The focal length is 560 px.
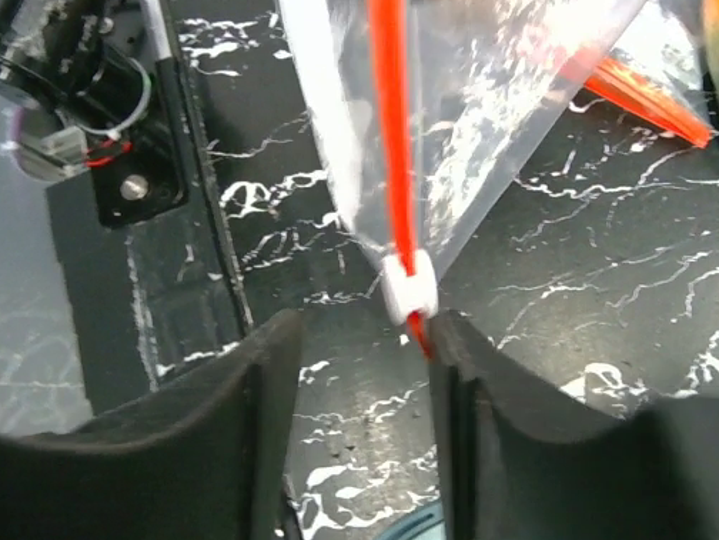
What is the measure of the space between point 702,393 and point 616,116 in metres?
0.182

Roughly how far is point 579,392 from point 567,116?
180 millimetres

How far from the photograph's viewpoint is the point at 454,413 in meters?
0.098

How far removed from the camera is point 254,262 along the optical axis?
0.397 metres

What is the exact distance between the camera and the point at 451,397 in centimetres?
10.2

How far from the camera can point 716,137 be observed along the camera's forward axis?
34.0 cm

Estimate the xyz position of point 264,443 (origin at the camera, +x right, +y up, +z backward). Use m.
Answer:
(-0.016, -0.029, -0.097)

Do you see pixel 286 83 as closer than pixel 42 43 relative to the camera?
No

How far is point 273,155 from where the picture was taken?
41.1 cm

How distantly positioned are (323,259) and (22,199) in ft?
0.842

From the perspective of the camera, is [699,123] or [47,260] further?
[47,260]

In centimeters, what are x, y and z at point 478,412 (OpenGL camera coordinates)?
(1.7, -2.0, -8.0)

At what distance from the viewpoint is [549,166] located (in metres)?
0.361

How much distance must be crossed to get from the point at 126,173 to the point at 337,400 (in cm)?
23.4

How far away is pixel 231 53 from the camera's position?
1.436ft

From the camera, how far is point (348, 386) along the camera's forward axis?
364mm
